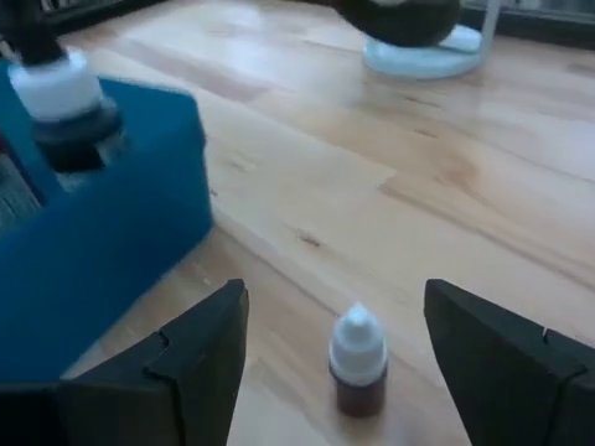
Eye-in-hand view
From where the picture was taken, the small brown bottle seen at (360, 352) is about 12 cm away.
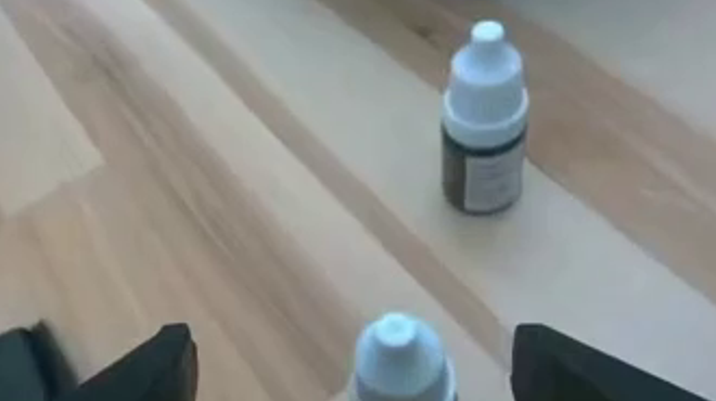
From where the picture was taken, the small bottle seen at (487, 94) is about 14 cm away.
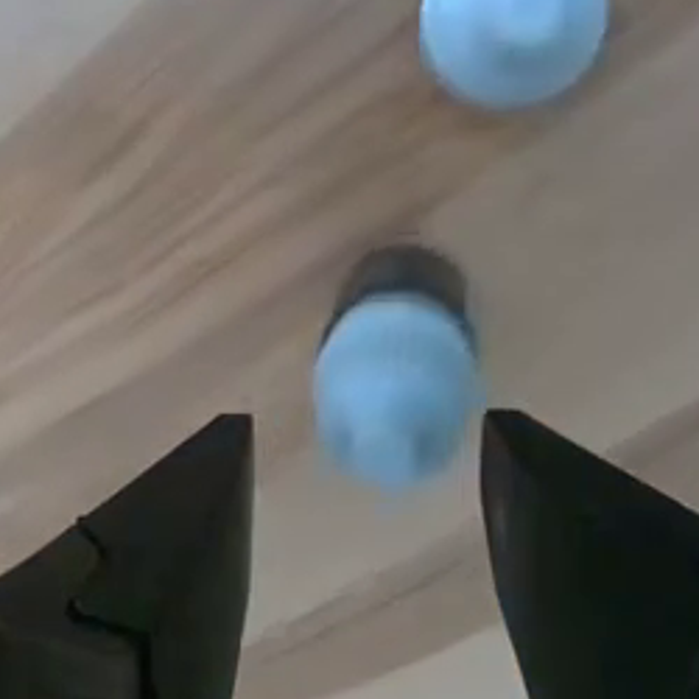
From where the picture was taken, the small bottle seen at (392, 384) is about 11 cm away.
